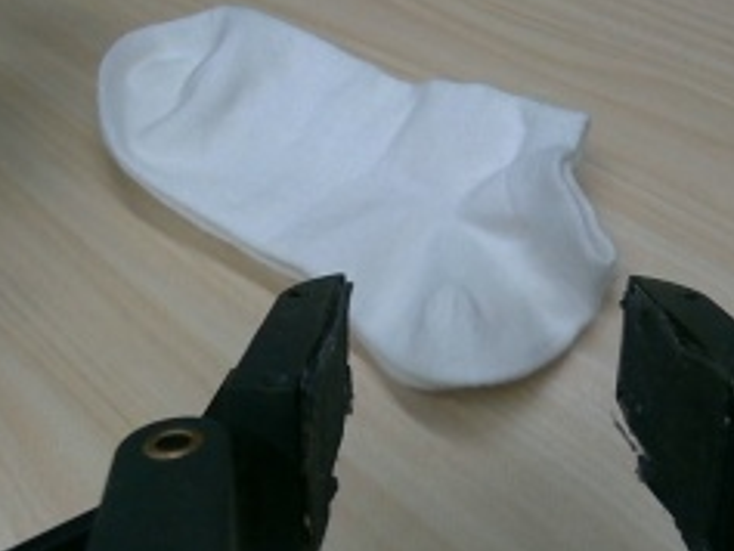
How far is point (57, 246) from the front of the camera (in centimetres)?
21.9

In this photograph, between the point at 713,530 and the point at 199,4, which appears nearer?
the point at 713,530

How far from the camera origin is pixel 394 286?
0.180 metres

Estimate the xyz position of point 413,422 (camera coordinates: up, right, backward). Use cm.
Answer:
(-3.7, 1.2, -16.9)

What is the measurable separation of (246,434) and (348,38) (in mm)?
212

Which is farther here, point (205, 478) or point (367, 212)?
point (367, 212)

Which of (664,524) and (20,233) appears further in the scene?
(20,233)

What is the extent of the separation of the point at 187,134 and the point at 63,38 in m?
0.101

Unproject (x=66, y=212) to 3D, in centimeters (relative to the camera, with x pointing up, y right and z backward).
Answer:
(2.0, -9.6, -22.6)

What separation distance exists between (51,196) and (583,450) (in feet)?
0.608

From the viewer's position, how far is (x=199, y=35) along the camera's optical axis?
0.245 metres

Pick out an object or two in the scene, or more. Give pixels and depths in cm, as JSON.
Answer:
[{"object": "sock", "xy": [376, 193], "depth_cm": 19.9}]

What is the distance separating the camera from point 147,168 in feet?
0.712

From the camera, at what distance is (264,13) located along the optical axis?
244 mm

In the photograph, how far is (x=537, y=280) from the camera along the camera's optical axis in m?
0.180

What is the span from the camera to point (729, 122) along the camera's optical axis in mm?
208

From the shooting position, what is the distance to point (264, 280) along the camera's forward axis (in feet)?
0.655

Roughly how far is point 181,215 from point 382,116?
7.1 centimetres
